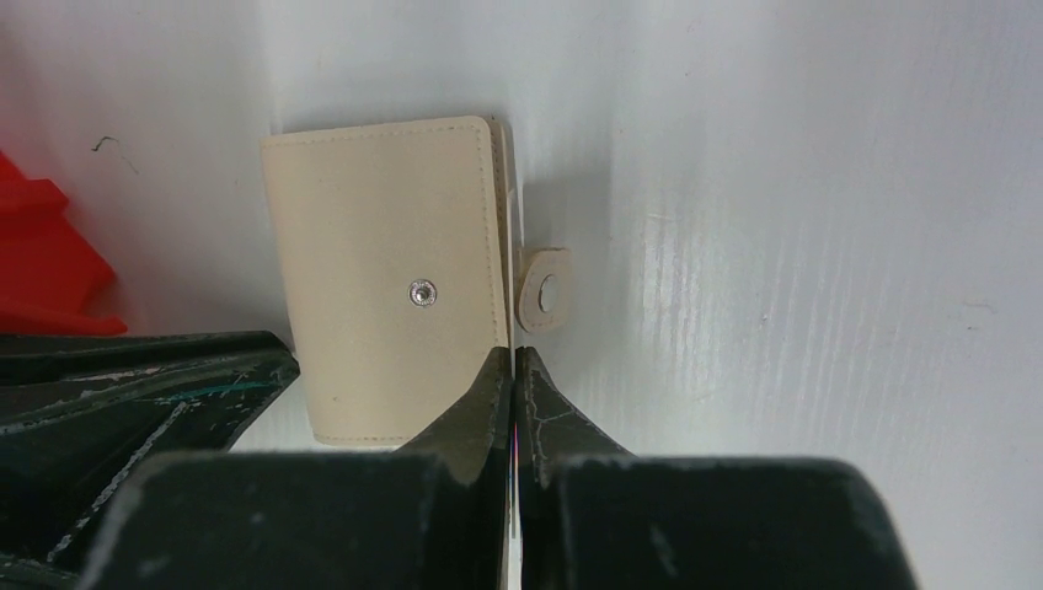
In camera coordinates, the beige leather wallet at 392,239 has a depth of 15.7 centimeters.
